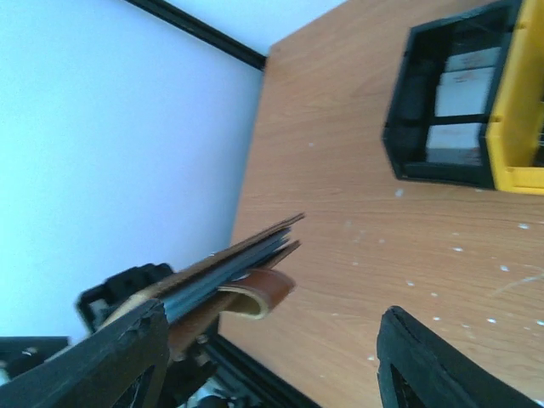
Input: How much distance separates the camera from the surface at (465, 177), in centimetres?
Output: About 34.8 cm
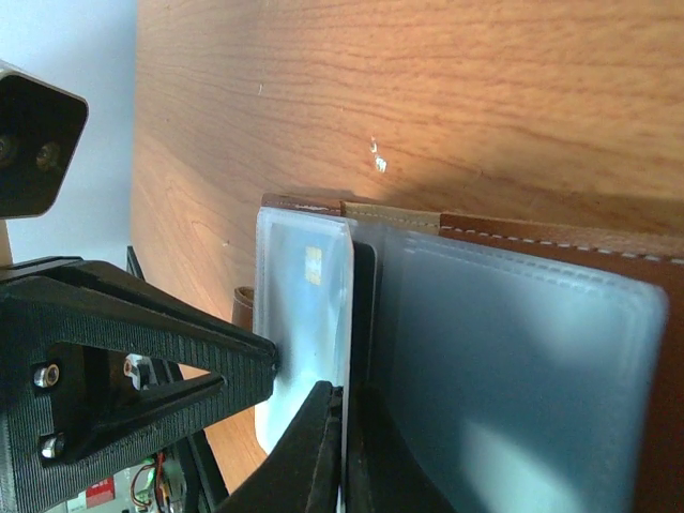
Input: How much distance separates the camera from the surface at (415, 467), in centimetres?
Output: About 5.7 cm
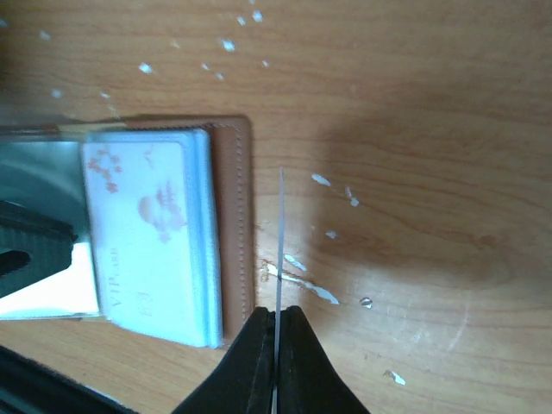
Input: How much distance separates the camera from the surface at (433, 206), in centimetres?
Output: About 11.4 cm
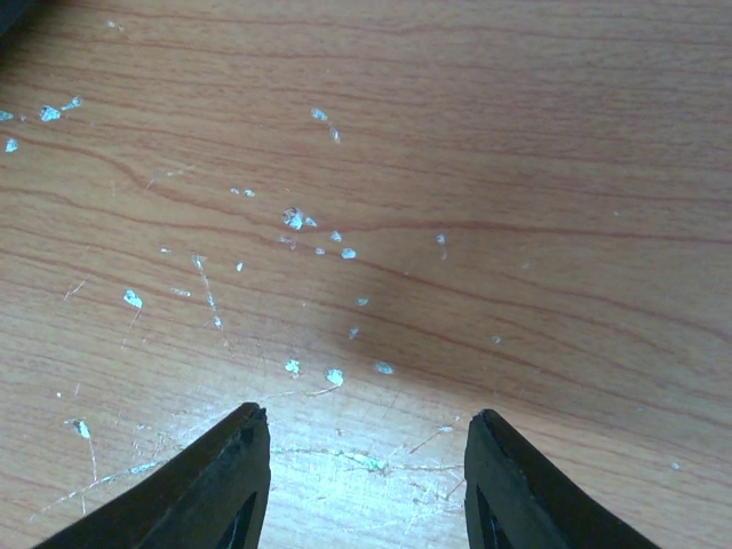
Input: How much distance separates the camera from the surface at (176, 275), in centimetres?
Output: About 12.7 cm
